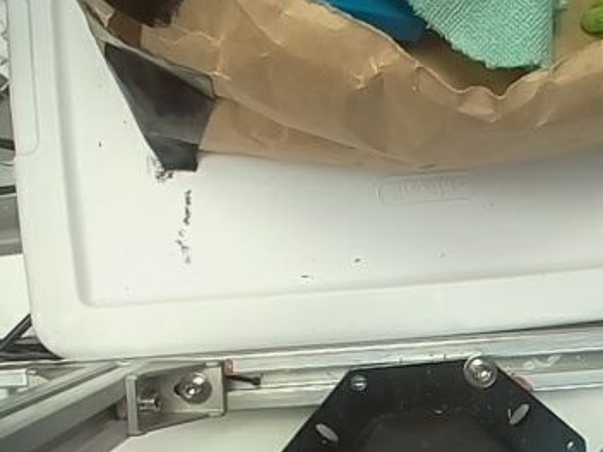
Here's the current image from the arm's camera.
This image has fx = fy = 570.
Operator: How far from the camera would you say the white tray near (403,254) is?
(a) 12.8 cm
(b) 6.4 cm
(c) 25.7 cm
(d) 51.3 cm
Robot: c
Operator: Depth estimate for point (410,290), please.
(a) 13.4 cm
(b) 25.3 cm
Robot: b
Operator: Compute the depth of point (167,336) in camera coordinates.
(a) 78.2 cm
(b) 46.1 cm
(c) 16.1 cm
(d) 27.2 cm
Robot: d
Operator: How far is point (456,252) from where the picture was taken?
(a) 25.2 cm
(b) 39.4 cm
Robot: a
